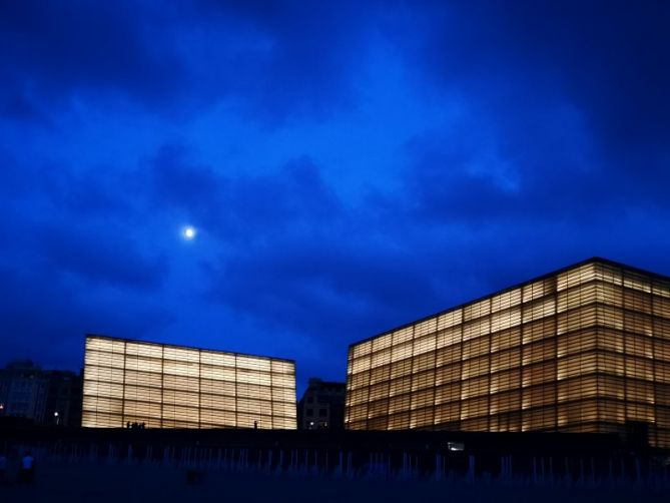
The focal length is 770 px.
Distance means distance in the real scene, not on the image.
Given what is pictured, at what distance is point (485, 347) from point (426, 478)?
3518 centimetres

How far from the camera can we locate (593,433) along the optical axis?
5944 cm

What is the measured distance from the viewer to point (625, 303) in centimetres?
6781

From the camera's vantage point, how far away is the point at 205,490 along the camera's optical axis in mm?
28516

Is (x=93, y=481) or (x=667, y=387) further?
(x=667, y=387)

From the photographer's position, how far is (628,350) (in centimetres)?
6656

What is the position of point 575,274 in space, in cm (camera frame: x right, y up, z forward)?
(2163, -203, 6912)

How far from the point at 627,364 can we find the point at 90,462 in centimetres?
4421

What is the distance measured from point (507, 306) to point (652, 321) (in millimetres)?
13949

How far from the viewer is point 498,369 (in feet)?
252

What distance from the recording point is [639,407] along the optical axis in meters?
65.4

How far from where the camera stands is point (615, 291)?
222ft

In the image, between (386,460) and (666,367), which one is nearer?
(386,460)

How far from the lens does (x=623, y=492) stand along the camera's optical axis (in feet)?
113

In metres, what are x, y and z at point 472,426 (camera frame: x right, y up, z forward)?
(14.02, -17.86, 78.50)

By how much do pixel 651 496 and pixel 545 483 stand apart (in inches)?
519

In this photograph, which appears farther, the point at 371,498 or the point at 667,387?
the point at 667,387

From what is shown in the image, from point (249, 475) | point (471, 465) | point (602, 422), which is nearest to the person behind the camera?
point (249, 475)

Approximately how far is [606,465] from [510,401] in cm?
1768

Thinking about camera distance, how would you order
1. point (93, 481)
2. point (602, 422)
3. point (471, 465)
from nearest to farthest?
point (93, 481), point (471, 465), point (602, 422)

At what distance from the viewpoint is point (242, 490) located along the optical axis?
29.0 metres

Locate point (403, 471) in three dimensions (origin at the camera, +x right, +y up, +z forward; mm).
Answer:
(4298, -13872, 48469)

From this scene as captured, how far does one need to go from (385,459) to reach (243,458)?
433 inches
